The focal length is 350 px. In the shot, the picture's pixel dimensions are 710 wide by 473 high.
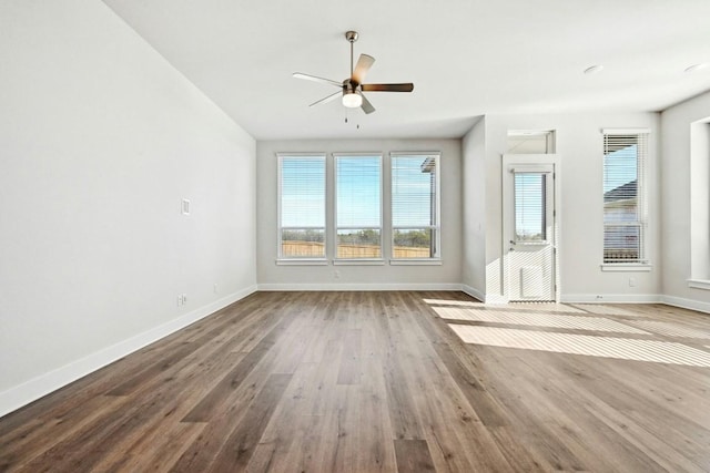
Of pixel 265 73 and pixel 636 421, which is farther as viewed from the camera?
pixel 265 73

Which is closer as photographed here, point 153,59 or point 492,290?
point 153,59

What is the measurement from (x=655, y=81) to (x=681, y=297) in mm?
3043

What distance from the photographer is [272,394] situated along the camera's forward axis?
2.13 m

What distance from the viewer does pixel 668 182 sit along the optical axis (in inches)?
203

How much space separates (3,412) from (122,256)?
1297 mm

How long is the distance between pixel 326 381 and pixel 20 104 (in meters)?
2.52

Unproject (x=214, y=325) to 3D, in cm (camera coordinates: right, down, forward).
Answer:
(-160, 101, 394)

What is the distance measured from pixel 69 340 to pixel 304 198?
4.73 metres

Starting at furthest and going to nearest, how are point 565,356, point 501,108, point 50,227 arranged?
point 501,108 → point 565,356 → point 50,227

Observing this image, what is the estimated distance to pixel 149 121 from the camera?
130 inches

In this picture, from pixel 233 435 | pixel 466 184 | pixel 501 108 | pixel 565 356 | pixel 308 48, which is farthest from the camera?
pixel 466 184

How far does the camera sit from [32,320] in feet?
6.82

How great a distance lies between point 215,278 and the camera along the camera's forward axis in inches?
188

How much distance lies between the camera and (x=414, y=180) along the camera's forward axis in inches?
265

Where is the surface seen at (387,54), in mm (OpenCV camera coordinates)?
(335, -1864, 3537)

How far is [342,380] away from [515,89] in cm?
415

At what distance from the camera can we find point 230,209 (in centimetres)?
537

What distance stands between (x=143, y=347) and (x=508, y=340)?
3.38 m

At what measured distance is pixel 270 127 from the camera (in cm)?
591

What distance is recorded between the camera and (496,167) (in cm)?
532

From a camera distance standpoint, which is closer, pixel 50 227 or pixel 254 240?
pixel 50 227

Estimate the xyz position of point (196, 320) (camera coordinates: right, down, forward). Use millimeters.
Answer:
(-1899, 1013, 4148)
